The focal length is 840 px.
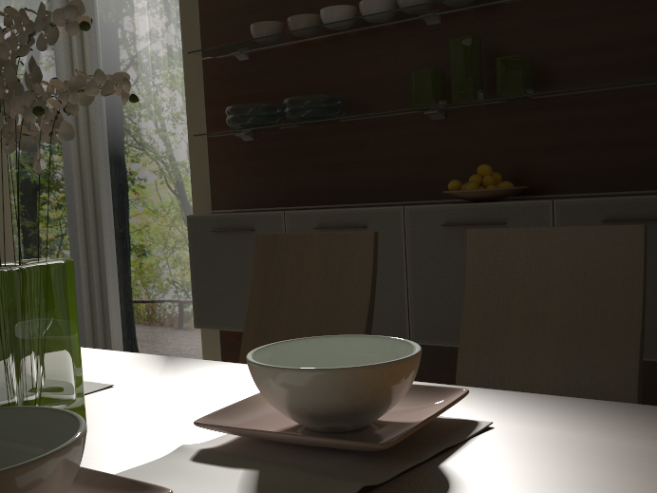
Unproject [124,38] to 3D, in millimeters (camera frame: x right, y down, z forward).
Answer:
(-1221, -1246, 5010)

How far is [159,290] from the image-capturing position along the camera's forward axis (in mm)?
5028

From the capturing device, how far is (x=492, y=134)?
3571 millimetres

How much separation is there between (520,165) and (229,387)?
236cm

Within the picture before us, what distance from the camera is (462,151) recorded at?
12.0 ft

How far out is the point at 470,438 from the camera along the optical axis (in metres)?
1.08

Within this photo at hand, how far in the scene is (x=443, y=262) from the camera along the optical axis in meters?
3.36

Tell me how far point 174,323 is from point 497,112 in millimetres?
2387

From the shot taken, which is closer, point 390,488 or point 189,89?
point 390,488

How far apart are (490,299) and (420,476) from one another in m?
0.85

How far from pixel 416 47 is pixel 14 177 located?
8.34 ft

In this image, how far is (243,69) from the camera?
14.1ft

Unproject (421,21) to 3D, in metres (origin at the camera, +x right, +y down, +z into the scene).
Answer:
(0.40, -0.98, 3.71)

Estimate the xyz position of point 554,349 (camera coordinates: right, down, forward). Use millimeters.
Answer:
(438, 199, 1652)

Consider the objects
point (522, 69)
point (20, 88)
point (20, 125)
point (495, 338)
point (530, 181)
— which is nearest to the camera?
point (20, 88)

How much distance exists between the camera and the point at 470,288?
5.83 feet

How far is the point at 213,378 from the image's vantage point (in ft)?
4.94

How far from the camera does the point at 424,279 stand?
342 cm

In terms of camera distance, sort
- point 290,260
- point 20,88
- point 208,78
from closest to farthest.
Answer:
point 20,88
point 290,260
point 208,78

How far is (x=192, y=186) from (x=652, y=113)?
2429mm

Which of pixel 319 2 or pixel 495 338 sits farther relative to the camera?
pixel 319 2

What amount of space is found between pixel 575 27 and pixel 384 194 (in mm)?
1082
